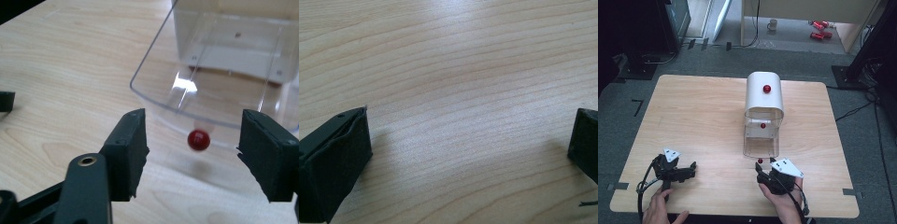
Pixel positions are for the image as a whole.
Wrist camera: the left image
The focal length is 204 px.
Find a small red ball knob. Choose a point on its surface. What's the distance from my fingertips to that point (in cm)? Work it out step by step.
Where the fingertips would meet: at (193, 123), depth ≈ 11.2 cm
Small red ball knob: at (199, 140), depth ≈ 14.4 cm
Ahead = object depth − fingertip depth = 14.4 − 11.2 = 3.2 cm
Right of the fingertips ≈ 0.7 cm
Down from the fingertips ≈ 1.4 cm
Straight-line distance = √(ahead² + right² + down²) = √(3.2² + 0.7² + 1.4²) = 3.6 cm
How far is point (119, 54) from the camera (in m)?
0.297
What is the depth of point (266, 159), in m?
0.077
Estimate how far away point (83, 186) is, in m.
0.056
